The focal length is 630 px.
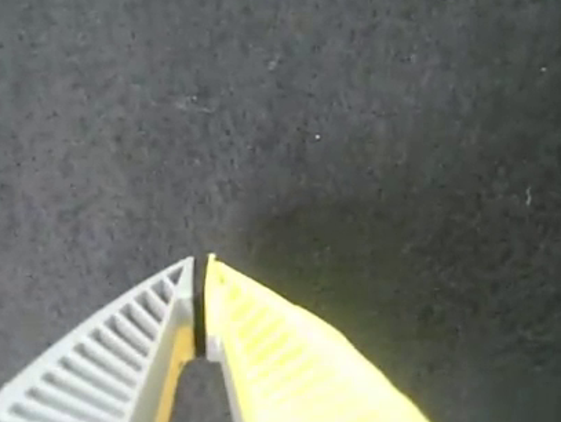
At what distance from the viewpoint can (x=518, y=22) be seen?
131mm

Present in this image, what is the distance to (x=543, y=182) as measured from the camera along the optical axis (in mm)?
136

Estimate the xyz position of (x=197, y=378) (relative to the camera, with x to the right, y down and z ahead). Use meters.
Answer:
(-0.019, 0.037, 0.142)

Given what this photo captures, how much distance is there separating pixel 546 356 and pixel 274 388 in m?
0.075

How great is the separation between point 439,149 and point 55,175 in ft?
0.273

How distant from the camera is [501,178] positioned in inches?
5.34

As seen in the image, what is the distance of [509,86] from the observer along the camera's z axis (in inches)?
5.24

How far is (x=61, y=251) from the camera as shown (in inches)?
5.44

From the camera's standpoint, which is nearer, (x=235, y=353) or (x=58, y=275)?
(x=235, y=353)

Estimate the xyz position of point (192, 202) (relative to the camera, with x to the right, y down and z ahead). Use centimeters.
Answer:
(-1.9, -0.2, 13.6)

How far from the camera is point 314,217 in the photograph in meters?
0.137

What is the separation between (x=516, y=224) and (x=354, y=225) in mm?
33

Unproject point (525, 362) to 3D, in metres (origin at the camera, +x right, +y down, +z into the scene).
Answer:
(0.052, 0.032, 0.141)

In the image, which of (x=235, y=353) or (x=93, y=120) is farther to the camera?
(x=93, y=120)

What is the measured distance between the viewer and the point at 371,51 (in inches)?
5.20

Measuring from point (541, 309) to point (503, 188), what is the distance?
27 mm

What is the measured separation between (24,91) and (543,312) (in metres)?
0.122

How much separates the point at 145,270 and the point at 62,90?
44 millimetres

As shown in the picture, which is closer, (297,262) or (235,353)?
(235,353)

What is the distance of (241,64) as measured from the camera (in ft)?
0.434

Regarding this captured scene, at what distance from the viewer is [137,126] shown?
0.134 meters
